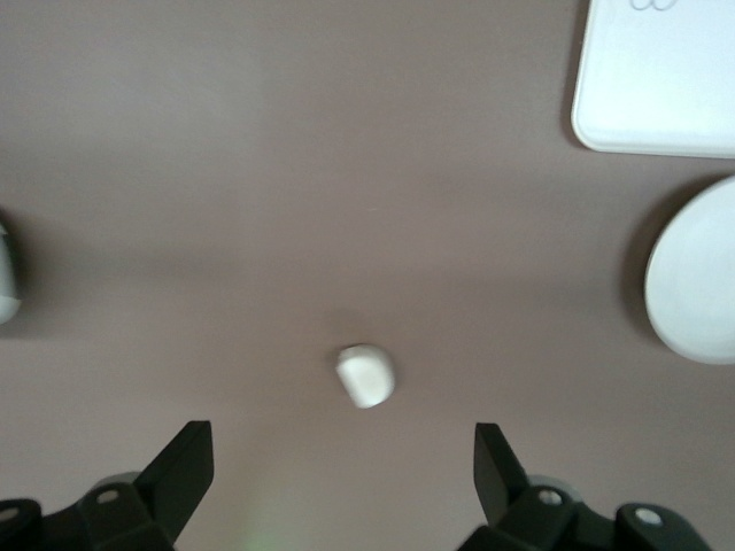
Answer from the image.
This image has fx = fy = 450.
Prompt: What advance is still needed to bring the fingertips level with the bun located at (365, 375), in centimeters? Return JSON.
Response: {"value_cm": 30.6}

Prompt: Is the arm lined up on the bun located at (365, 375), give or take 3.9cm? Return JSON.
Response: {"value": false}

